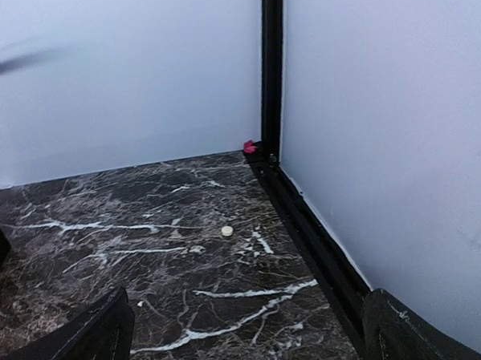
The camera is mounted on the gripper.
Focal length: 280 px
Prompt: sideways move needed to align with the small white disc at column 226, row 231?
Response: Left: 2.7 cm.

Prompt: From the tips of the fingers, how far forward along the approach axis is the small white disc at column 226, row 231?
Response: Approx. 18.5 cm.

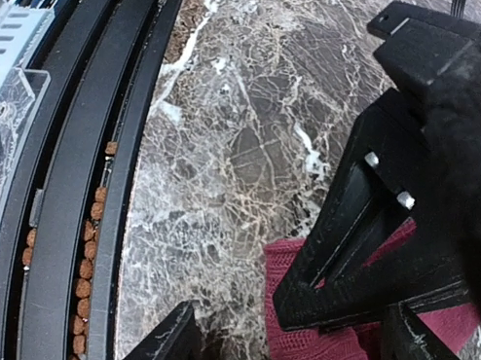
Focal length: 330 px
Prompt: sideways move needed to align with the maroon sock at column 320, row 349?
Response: Right: 1.0 cm.

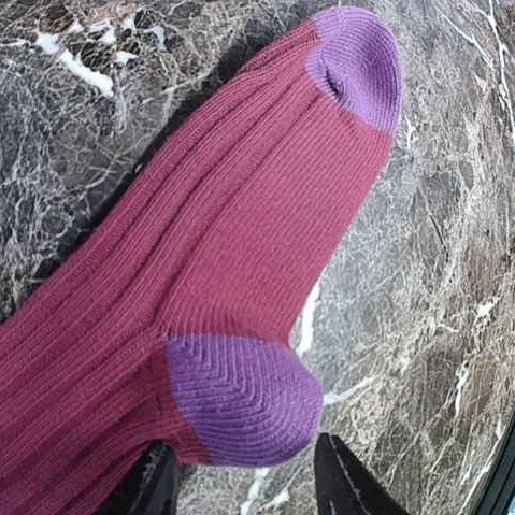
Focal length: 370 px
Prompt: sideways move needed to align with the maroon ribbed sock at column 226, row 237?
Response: Left: 0.6 cm.

